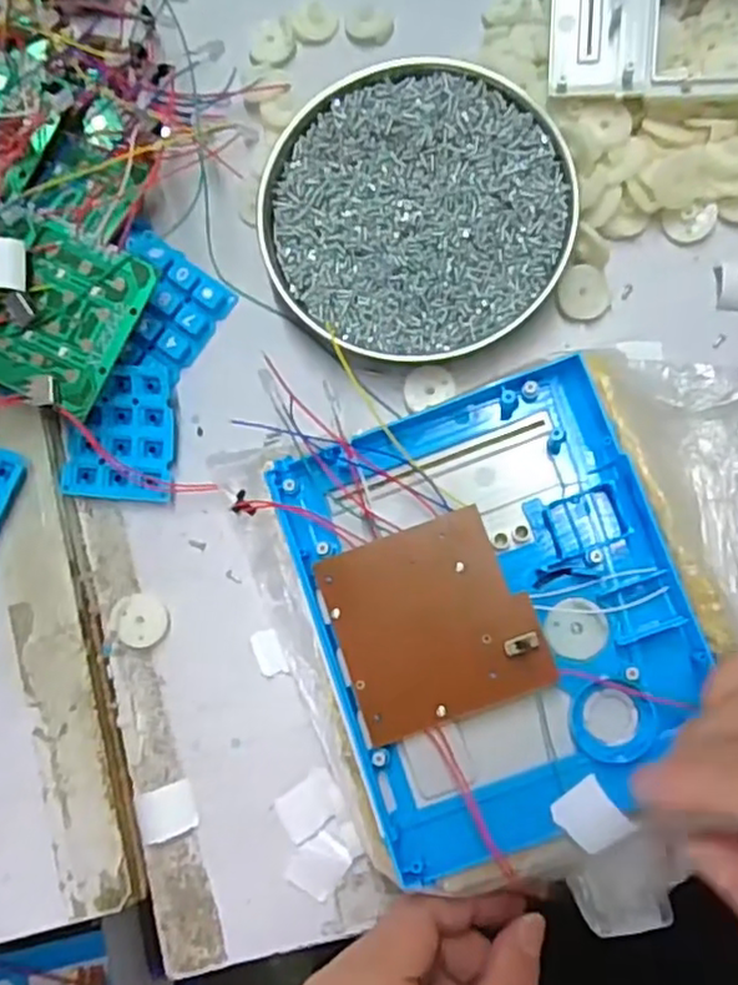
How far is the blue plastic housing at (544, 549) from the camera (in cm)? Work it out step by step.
Edges: (396, 420), (561, 869)
Real size ≈ 18.2 cm
Size in the image = sqrt((561 - 396)^2 + (869 - 420)^2) = 478 px
Focal length ≈ 750 px
Distance = focal length * real size / size in the image = 750 * 18.2 / 478 = 28.6 cm
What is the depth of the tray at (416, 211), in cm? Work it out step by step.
Edges: (256, 211), (579, 211)
Real size ≈ 14.5 cm
Size in the image = 579 - 256 = 323 px
Distance = focal length * real size / size in the image = 750 * 14.5 / 323 = 33.7 cm
